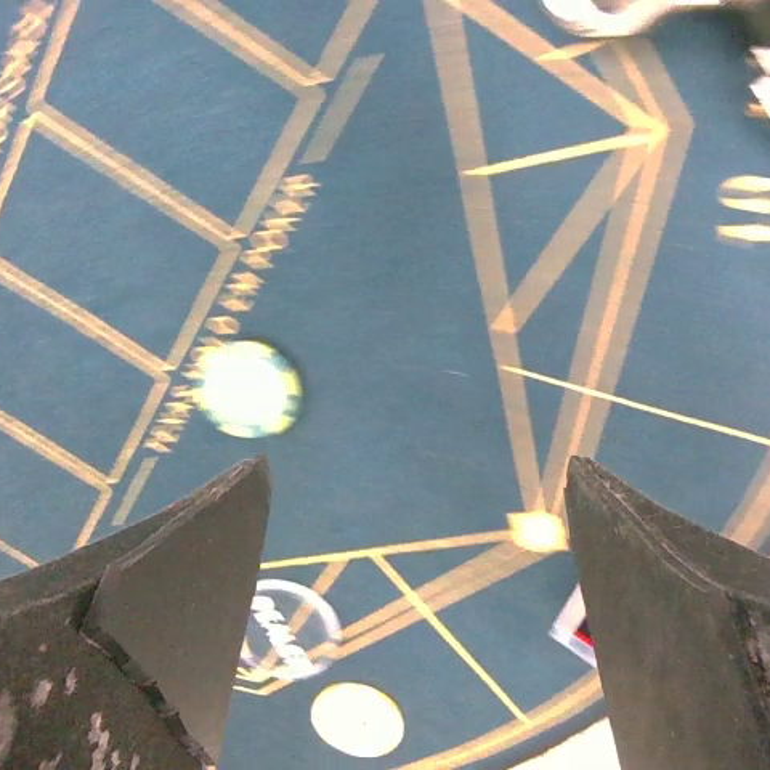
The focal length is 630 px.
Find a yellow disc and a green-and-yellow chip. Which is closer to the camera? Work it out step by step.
Yellow disc: at (356, 717), depth ≈ 30.0 cm
Green-and-yellow chip: at (249, 392), depth ≈ 25.3 cm
Comparison: 25.3 < 30.0
Closer: green-and-yellow chip
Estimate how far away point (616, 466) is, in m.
0.25
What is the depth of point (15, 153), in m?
0.24
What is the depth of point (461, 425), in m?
0.25
